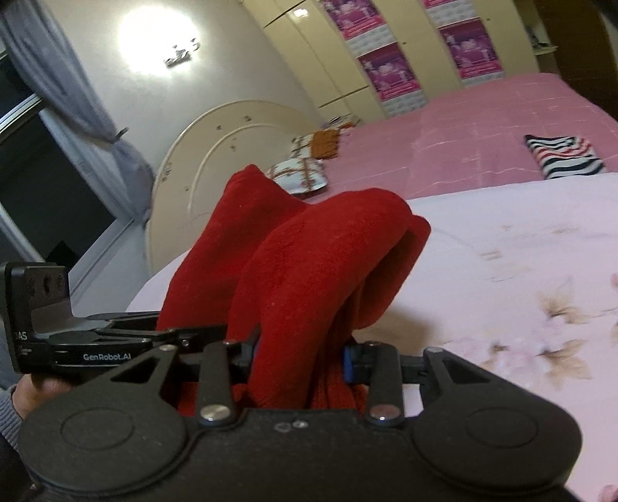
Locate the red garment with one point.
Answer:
(317, 277)

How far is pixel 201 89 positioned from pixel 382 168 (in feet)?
4.107

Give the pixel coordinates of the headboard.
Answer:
[216,154]

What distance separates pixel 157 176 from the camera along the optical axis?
1.273m

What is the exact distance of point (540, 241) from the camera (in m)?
0.234

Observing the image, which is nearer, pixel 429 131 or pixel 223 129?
pixel 429 131

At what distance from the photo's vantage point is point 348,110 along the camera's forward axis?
2.297 metres

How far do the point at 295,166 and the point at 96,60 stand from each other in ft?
4.411

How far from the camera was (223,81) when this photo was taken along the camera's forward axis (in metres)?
1.639

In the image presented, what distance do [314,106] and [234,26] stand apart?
1.050 metres

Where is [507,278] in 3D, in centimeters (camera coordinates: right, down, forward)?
(20.5, 1.4, 23.8)

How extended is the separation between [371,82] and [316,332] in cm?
253.2

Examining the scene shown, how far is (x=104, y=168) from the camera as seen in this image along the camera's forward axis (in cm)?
110.1

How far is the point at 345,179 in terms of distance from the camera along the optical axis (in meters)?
1.379

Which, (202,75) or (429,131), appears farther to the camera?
(202,75)

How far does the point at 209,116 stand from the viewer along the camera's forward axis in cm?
149.9

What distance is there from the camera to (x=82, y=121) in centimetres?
91.8

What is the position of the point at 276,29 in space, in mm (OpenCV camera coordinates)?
(-230, -2047, 1882)

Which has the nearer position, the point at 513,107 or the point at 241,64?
the point at 513,107
